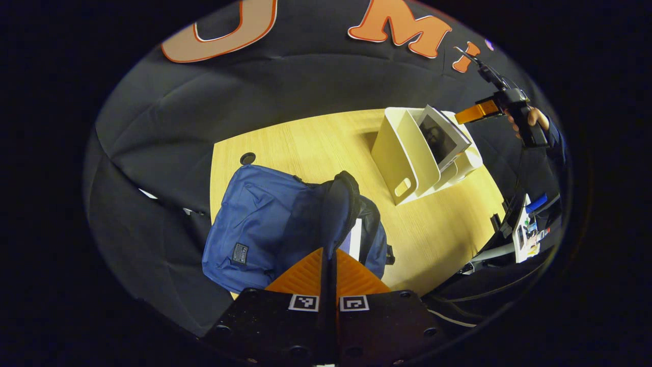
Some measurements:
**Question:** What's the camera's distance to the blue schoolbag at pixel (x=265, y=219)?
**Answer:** 0.307m

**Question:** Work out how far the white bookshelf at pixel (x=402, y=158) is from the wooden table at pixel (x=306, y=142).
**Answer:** 0.331m

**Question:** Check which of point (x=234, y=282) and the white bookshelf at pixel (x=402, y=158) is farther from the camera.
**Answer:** the white bookshelf at pixel (x=402, y=158)

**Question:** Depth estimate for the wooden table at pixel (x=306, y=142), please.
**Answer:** 0.550m

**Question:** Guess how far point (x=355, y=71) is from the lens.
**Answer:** 0.383m

